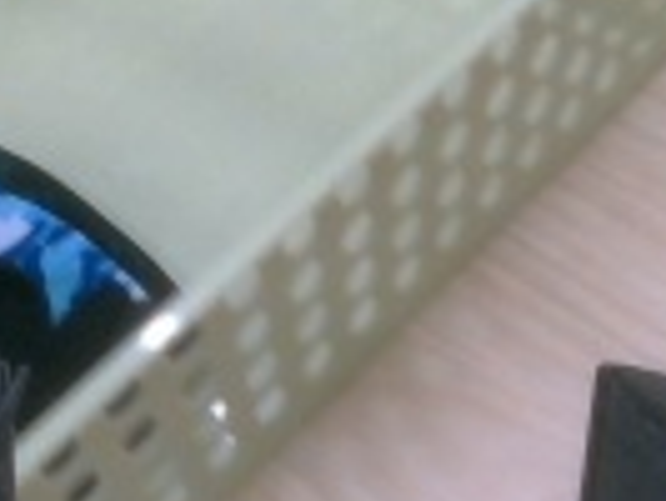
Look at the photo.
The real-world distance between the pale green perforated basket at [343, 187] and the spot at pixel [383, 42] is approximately 13.2 cm.
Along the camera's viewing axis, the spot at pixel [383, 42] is 32.2 cm out.
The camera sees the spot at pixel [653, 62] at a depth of 29.4 cm.
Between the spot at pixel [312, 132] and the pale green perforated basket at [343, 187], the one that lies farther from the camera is the spot at pixel [312, 132].
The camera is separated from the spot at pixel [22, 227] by 26.9 cm.
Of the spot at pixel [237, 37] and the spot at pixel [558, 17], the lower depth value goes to the spot at pixel [558, 17].
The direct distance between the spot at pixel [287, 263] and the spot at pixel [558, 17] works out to 7.7 cm.
